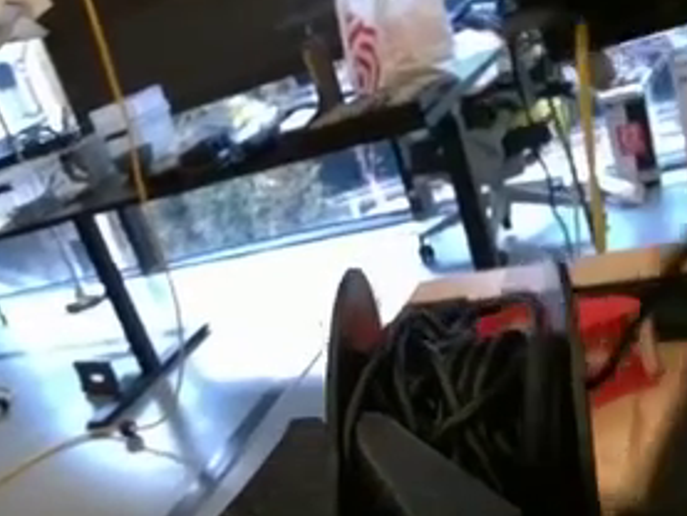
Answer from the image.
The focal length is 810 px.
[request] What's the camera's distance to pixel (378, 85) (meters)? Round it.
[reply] about 2.2 metres
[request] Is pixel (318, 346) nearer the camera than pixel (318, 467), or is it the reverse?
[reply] pixel (318, 467)
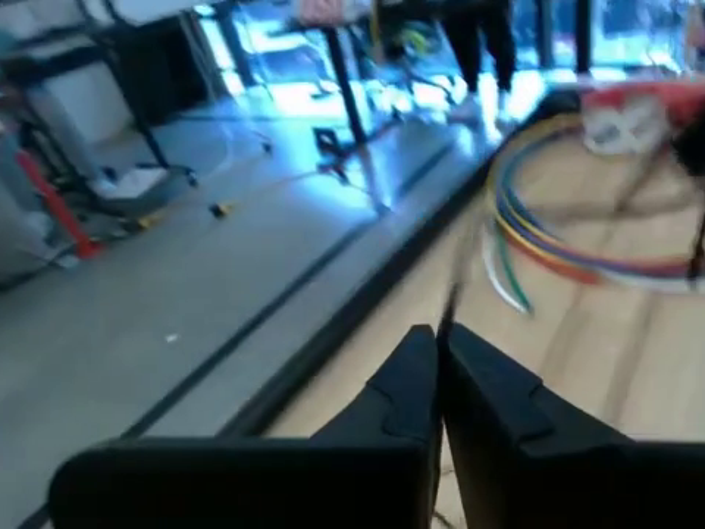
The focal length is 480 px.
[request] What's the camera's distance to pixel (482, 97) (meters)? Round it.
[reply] about 3.2 metres
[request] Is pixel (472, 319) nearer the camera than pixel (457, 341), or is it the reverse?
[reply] pixel (457, 341)
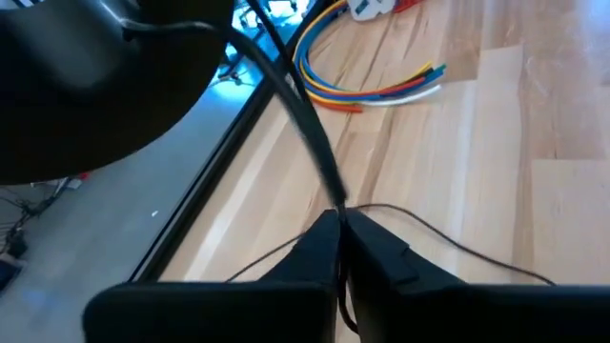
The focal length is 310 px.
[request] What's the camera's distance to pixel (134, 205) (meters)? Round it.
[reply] about 2.0 metres
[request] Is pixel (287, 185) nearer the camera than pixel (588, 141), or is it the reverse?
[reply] pixel (588, 141)
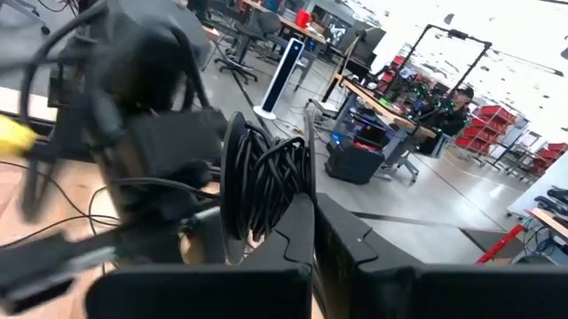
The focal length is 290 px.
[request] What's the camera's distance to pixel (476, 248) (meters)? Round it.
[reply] about 2.9 metres
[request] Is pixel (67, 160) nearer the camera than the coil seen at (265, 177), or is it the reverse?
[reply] the coil seen at (265, 177)
